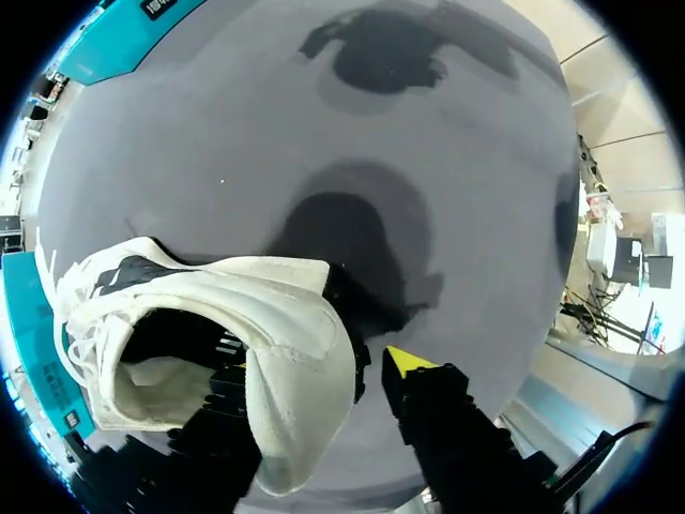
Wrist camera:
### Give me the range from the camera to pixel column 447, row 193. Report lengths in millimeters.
153 mm.

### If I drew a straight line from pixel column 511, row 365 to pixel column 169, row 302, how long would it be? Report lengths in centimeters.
28.2 cm.

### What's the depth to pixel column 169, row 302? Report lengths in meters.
0.068 m.

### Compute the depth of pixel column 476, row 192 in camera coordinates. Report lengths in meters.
0.154 m.

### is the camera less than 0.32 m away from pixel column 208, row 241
Yes.

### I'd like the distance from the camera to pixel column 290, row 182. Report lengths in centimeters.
14.8 cm.

